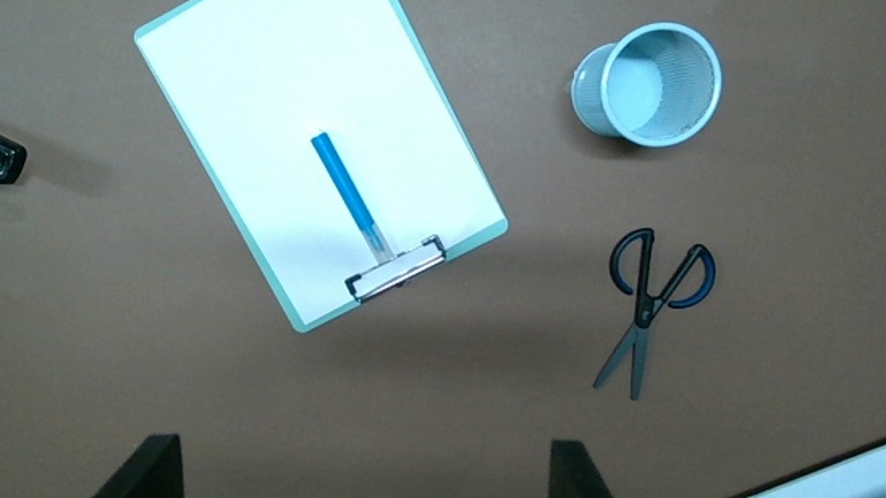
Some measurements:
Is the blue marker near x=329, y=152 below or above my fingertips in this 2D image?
above
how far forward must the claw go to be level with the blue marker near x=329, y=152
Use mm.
401
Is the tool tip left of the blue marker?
no
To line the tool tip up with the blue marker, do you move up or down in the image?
up
